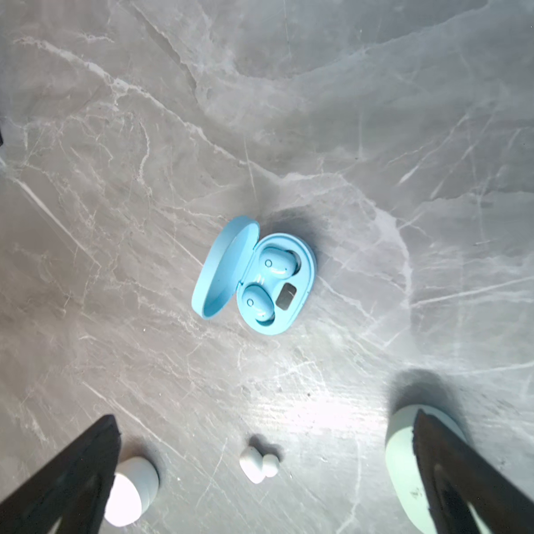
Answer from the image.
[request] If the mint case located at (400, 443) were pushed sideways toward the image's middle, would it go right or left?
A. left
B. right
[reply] A
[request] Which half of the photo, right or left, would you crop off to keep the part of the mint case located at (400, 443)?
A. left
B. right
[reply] A
